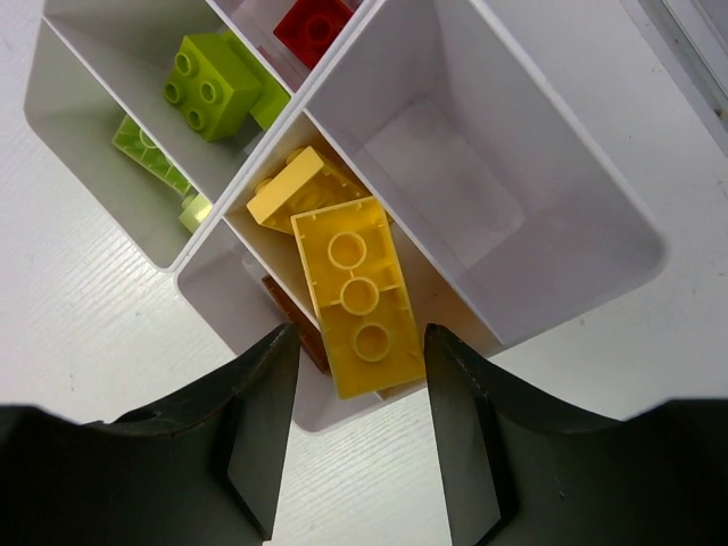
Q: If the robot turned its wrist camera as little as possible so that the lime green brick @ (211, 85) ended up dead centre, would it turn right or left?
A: Left.
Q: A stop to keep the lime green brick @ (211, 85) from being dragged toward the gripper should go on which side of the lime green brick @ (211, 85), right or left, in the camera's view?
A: Right.
